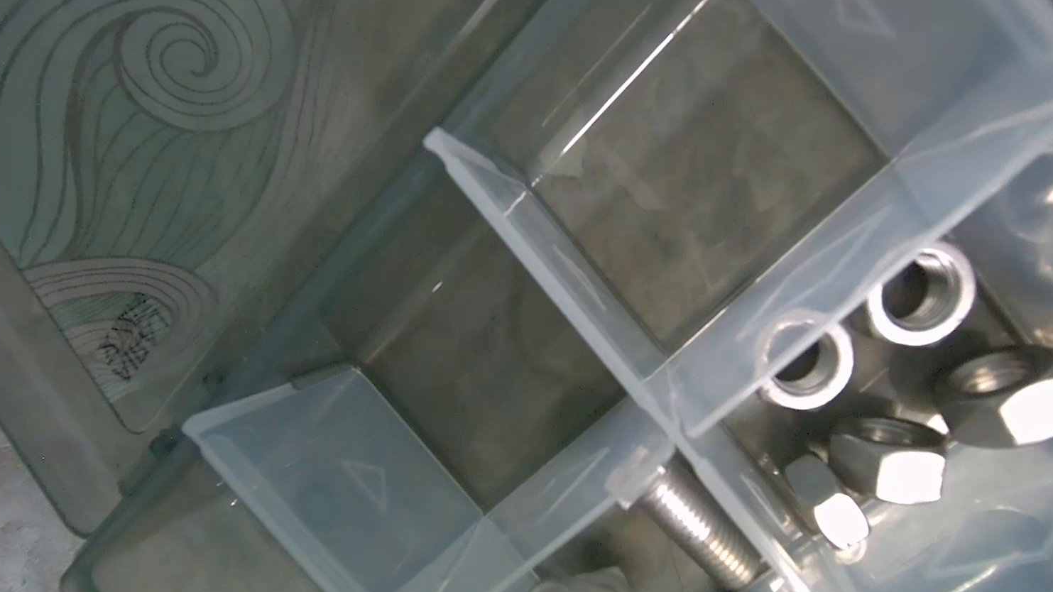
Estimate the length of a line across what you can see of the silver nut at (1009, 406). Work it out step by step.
Physical span: about 2.3 cm
Edge pixels: (991, 353), (1022, 445)
Span in the image = sqrt((1022 - 991)^2 + (445 - 353)^2) = 97 px
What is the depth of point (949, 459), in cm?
12.6
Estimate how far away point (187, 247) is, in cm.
15.0
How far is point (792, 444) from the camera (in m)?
0.134
